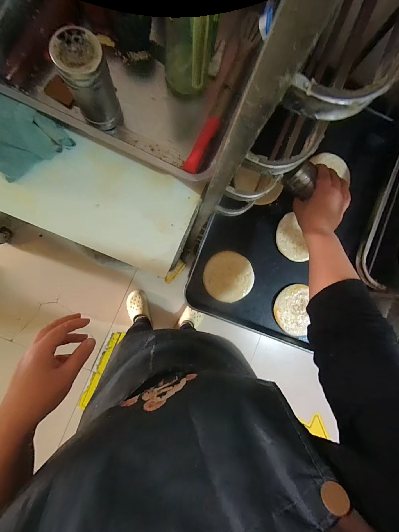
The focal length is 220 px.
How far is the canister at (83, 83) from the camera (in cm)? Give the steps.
Endpoints: (63, 26), (114, 129)
True span ≈ 16.8 cm
Span in pixels = √((114 − 63)² + (129 − 26)²) = 115 px
Distance = focal length × true span / span in pixels = 220 × 16.8 / 115 = 32.1 cm
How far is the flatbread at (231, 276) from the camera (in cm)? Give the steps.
Endpoints: (228, 250), (228, 303)
True span ≈ 12.4 cm
Span in pixels = 303 − 250 = 53 px
Distance = focal length × true span / span in pixels = 220 × 12.4 / 53 = 51.5 cm
